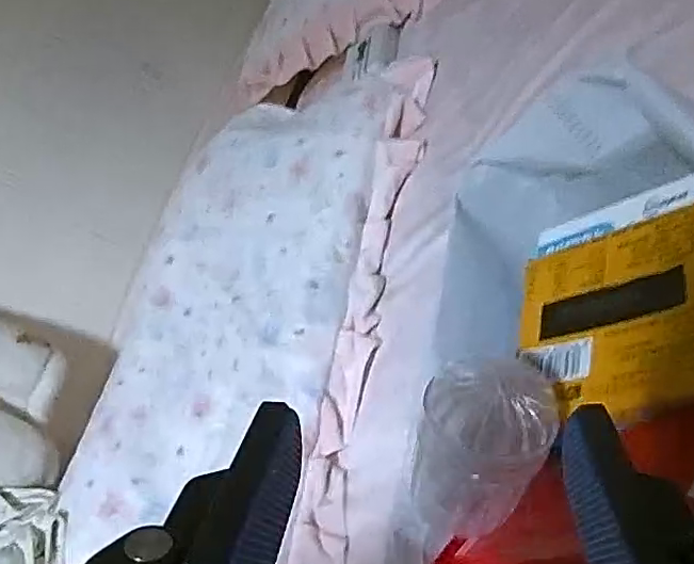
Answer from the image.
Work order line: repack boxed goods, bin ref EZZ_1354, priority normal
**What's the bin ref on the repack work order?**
EZZ_1354

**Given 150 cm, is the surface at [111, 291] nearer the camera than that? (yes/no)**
Yes

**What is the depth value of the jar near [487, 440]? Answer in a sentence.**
The range from the camera to the jar near [487, 440] is 22 cm.

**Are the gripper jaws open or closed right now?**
open

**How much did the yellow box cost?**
I can't tell the price of the yellow box from this photo.

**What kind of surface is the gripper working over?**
It looks like a bed or similar soft surface covered in pale pink fabric.

